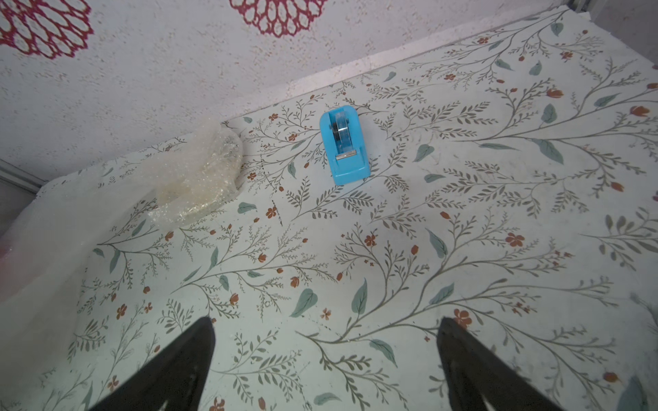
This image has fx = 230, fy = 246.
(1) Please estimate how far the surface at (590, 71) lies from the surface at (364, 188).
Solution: 318 mm
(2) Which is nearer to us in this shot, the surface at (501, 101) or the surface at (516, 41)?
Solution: the surface at (501, 101)
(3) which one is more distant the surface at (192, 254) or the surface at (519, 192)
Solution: the surface at (192, 254)
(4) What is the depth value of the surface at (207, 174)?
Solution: 336 mm
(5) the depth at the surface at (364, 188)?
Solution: 302 mm
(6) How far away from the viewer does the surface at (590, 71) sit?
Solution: 291 mm
